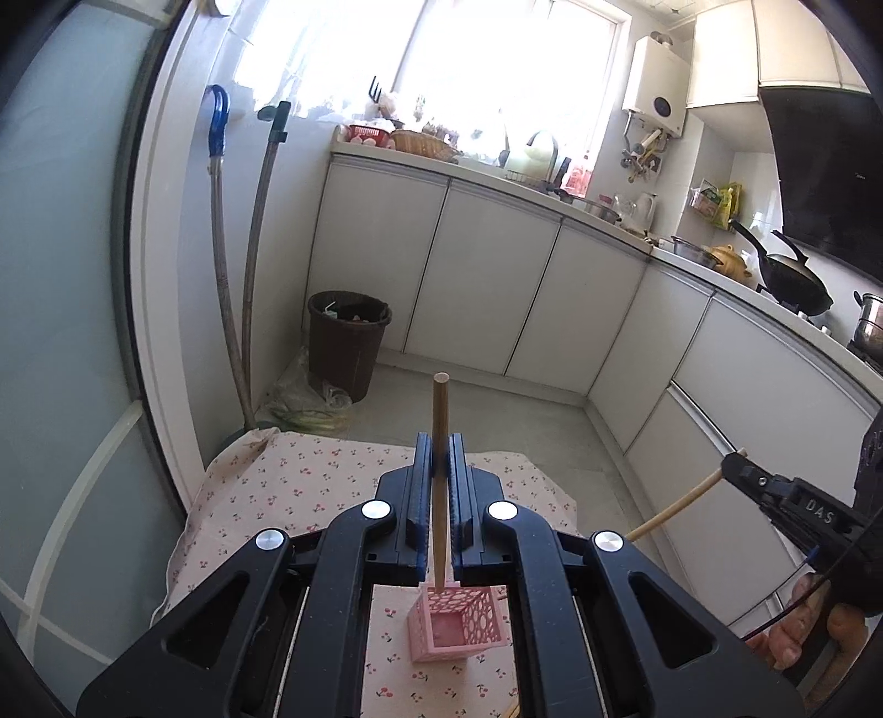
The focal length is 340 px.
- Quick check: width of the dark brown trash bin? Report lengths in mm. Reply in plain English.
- 213 mm wide.
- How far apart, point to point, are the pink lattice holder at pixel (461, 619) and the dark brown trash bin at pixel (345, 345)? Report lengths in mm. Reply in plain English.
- 759 mm or so.
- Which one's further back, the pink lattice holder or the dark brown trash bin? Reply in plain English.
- It's the dark brown trash bin.
